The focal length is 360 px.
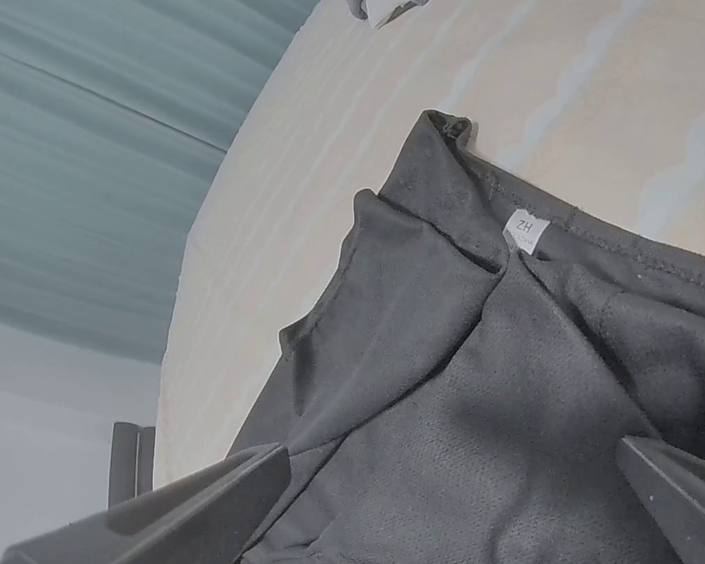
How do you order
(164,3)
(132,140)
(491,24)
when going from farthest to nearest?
(132,140), (164,3), (491,24)

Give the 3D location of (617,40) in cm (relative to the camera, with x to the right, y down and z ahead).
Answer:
(11.2, -10.9, 11.1)

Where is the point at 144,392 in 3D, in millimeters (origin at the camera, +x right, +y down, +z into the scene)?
(-1380, 707, 2237)

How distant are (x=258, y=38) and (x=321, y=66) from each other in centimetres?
101.9

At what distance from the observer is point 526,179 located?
141 millimetres

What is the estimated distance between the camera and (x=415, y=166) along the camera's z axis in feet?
0.62

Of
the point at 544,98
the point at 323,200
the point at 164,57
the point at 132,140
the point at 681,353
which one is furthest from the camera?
the point at 132,140

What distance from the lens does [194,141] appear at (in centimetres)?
150.7

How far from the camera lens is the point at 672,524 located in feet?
0.16

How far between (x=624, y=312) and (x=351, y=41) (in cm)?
49.5

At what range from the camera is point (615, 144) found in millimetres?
106

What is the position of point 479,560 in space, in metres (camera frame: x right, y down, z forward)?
(0.037, 0.093, 0.096)

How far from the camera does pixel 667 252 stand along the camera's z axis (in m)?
0.08

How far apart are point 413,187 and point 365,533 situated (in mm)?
172

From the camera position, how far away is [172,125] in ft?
4.73

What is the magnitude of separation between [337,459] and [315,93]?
469 millimetres

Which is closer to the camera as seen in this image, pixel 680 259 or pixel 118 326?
pixel 680 259

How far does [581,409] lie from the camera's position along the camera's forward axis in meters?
0.08

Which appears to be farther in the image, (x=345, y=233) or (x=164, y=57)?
(x=164, y=57)

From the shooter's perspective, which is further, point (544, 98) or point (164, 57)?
point (164, 57)

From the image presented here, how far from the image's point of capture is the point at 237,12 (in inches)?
46.73

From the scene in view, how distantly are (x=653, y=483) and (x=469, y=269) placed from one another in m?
0.10

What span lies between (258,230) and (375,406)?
14.32 inches
